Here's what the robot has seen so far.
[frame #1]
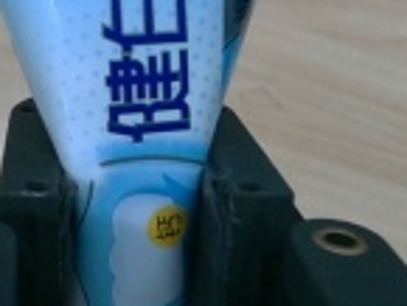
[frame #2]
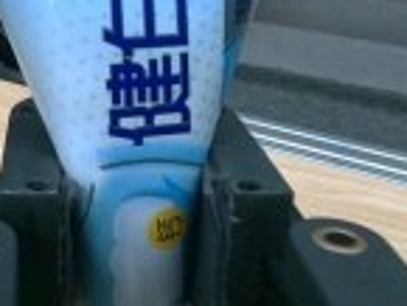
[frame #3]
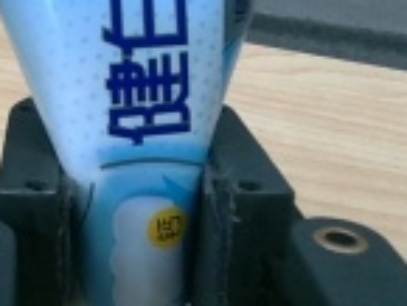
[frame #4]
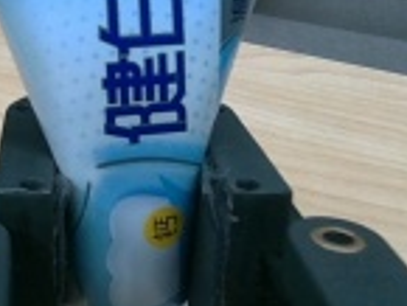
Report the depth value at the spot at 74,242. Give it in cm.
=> about 8.5 cm
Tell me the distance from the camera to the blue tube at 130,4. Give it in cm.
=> about 7.4 cm
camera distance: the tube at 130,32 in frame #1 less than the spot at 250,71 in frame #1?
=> yes
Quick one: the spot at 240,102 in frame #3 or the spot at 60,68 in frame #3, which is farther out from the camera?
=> the spot at 240,102 in frame #3
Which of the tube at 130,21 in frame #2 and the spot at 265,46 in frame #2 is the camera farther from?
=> the spot at 265,46 in frame #2
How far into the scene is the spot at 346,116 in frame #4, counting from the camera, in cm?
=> about 36.1 cm
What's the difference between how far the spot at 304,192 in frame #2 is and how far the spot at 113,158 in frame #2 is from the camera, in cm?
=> about 35.4 cm
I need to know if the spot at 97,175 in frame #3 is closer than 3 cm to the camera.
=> no
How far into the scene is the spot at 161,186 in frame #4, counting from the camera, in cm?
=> about 8.3 cm
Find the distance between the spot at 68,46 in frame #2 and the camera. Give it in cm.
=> about 7.4 cm
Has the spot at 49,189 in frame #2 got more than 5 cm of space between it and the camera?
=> yes
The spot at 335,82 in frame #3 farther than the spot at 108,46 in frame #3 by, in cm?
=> about 32.2 cm
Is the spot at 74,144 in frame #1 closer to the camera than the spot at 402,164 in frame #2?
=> yes
